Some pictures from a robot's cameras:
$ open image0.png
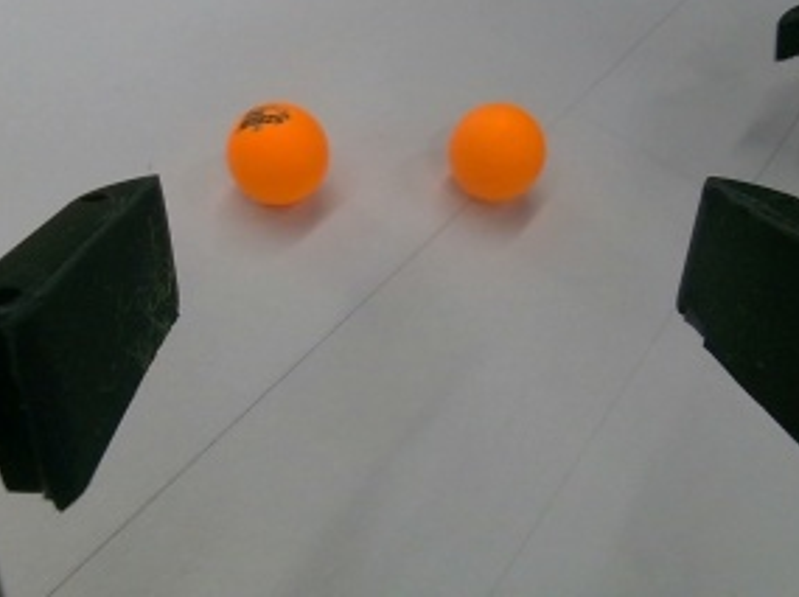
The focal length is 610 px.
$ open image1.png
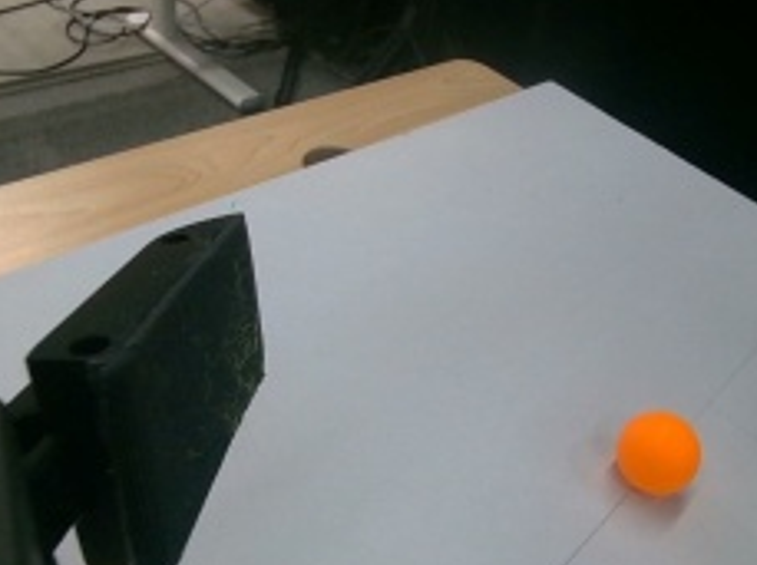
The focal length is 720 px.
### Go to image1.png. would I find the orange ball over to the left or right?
right

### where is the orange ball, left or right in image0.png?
left

